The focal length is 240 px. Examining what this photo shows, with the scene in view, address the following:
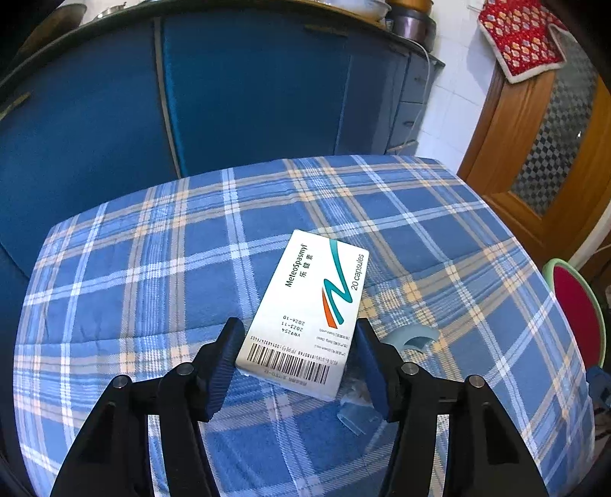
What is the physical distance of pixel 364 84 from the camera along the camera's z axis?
0.544m

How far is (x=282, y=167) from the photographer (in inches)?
9.24

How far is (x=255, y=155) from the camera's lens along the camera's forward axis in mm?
478

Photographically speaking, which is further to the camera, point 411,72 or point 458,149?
point 458,149

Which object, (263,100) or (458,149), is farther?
(458,149)

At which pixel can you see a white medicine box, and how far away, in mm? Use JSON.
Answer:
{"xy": [309, 310], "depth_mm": 114}

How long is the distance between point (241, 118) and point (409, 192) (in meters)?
0.350

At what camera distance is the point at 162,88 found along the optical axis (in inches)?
9.65

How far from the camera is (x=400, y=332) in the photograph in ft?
0.392

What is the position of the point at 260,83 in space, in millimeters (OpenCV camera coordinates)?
(-76, -342, 358)

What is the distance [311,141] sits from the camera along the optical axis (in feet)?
1.879

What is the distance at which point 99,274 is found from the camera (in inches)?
5.54

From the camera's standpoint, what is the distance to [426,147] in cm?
108.9

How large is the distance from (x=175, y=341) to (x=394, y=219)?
0.637 ft

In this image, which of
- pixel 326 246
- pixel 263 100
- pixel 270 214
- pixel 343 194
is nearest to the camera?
pixel 326 246

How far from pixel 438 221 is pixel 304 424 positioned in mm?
206

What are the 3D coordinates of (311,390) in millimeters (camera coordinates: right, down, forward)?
(5, 56, 90)

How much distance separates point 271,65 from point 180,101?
192 millimetres
